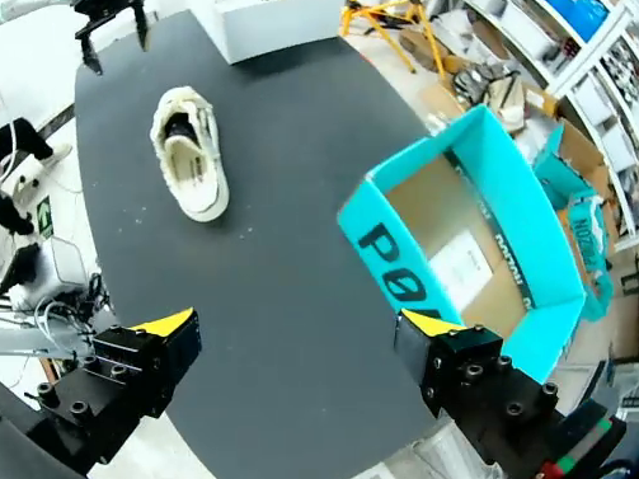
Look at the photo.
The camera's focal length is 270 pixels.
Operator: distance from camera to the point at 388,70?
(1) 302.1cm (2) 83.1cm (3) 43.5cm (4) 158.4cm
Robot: 4
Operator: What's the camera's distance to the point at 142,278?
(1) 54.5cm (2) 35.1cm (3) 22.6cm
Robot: 2
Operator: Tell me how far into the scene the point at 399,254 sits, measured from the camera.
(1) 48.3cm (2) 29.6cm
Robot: 2
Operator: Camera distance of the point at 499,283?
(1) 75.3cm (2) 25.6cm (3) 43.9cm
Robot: 3
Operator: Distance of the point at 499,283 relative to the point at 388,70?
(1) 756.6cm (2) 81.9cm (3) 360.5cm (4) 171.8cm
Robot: 4
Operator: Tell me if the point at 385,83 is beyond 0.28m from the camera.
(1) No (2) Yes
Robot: 2
